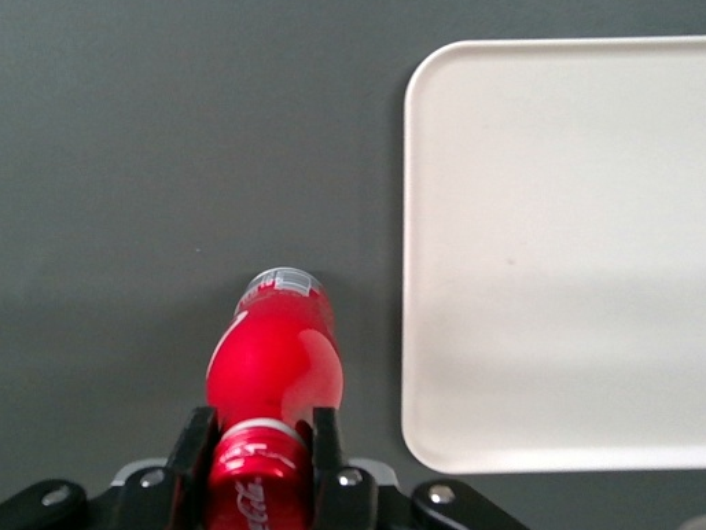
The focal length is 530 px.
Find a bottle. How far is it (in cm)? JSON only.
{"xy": [276, 367], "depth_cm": 18.0}
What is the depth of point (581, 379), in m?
0.34
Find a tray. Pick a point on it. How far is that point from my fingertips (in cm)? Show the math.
Where the fingertips would meet: at (257, 436), depth ≈ 15.5 cm
Tray: at (563, 184), depth ≈ 32.5 cm
Forward = object depth − fingertip depth = 32.5 − 15.5 = 17.0 cm
Right of the fingertips ≈ 17.8 cm
Down from the fingertips ≈ -9.7 cm
Straight-line distance = √(forward² + right² + down²) = √(17.0² + 17.8² + (-9.7)²) = 26.5 cm
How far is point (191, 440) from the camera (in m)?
0.13
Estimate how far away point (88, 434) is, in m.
0.35
